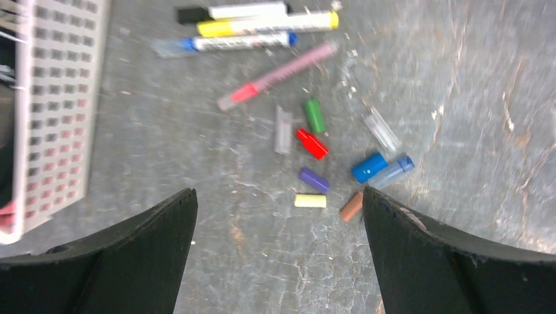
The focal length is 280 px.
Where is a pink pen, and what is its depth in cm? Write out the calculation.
Location: (275, 77)
Endpoints: (219, 107), (337, 44)
Apparent size = √((337 − 219)² + (107 − 44)²) = 134 px
Physical size ≈ 12.1 cm
Distance from the camera = focal length × physical size / apparent size = 280 × 12.1 / 134 = 25.3 cm
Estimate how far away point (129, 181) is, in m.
0.317
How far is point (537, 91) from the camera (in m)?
0.233
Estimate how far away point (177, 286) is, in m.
0.120
